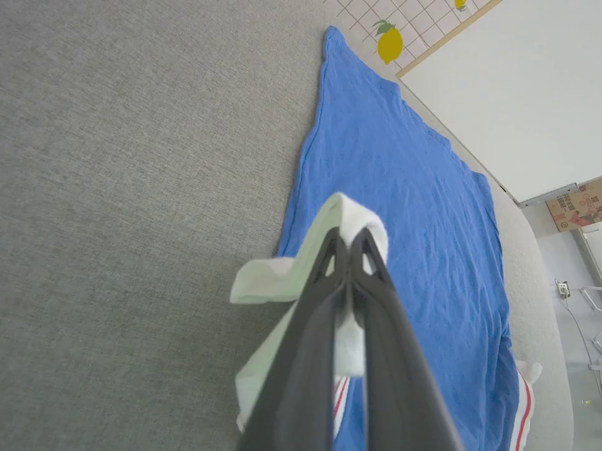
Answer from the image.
**How much distance separates the camera from the point at (531, 323)? A rough figure will do.**
44 centimetres

**does the camera sit more than 150 centimetres from the point at (393, 42)**
no

**How far back from the lens is the point at (422, 217)? A rough figure will do.**
31 centimetres

**What's the camera's distance to the point at (226, 372)? A rough figure will do.**
17 centimetres

**From where this photo was taken, how far away is the point at (71, 113)? A rough figure will do.**
16 centimetres

**Quick sanity check: the point at (74, 321) more than 29 centimetres out from the camera?**
no

**How far off is the point at (223, 345) from whoever took this picture? A rough figure will do.**
17 centimetres

**Determine the distance from the point at (71, 113) to the point at (74, 321). A rough figure will do.**
10 centimetres

